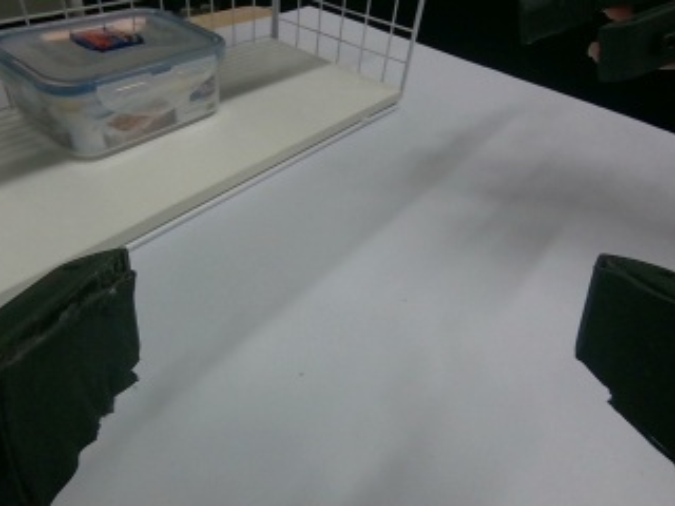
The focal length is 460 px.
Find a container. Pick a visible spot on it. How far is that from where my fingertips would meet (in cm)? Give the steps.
Where the fingertips would meet: at (353, 283), depth ≈ 11.4 cm
Container: at (106, 79), depth ≈ 24.7 cm
Ahead = object depth - fingertip depth = 24.7 - 11.4 = 13.3 cm
Right of the fingertips ≈ -12.2 cm
Down from the fingertips ≈ -10.2 cm
Total distance = √(ahead² + right² + down²) = √(13.3² + (-12.2)² + (-10.2)²) = 20.7 cm
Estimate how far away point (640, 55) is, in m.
0.190
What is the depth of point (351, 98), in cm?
38.1
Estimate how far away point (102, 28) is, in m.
0.294
